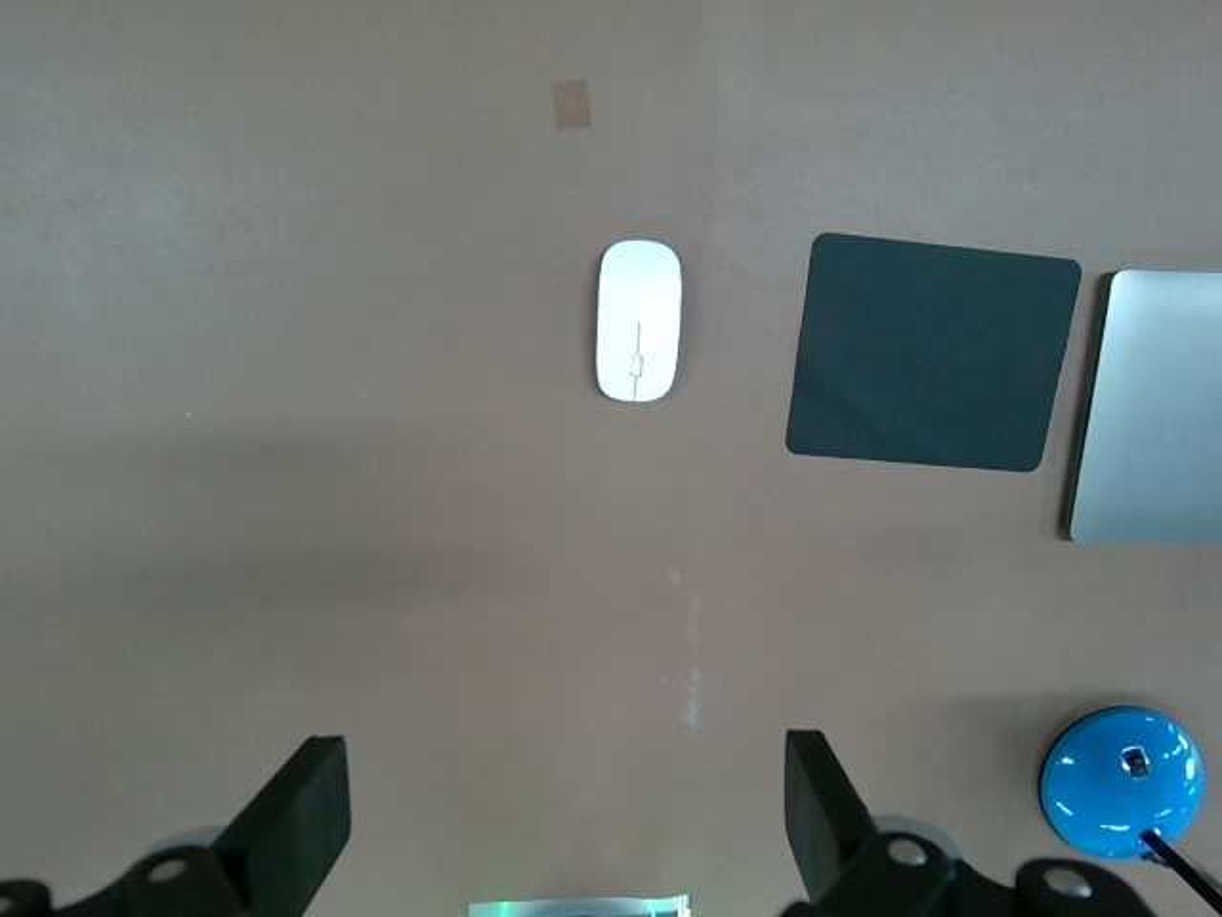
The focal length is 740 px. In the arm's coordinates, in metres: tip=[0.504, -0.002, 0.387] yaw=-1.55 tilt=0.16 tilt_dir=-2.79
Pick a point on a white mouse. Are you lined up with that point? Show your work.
White mouse: pixel (638, 277)
Spot straight below the gripper: (573, 424)
Error right in the image ≈ 0.049 m
Error up in the image ≈ 0.104 m
Image right, in the arm's axes = (cos(yaw), sin(yaw)) = (cos(-1.55), sin(-1.55)) = (0.021, -1.000)
Image up, in the arm's axes = (-sin(yaw), cos(yaw)) = (1.000, 0.021)
Move = error right × image right + error up × image up = 0.049 × (0.021, -1.000) + 0.104 × (1.000, 0.021) = (0.105, -0.047) m
Target = tip + move = (0.504, -0.002) + (0.105, -0.047) = (0.609, -0.049) m
Length of the move = √(0.105² + (-0.047)²) = 0.115 m
Lined up (within 0.02 m)? 0.115 ≥ 0.02, so no
